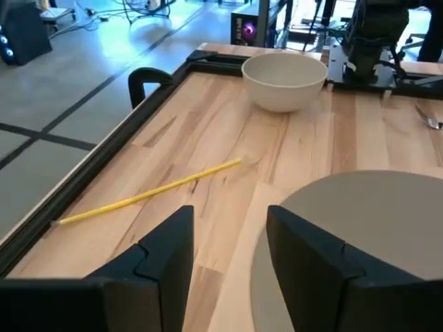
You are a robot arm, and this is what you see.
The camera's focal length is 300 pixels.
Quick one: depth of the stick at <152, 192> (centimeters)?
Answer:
41.1 cm
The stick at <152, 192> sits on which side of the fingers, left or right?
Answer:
Left
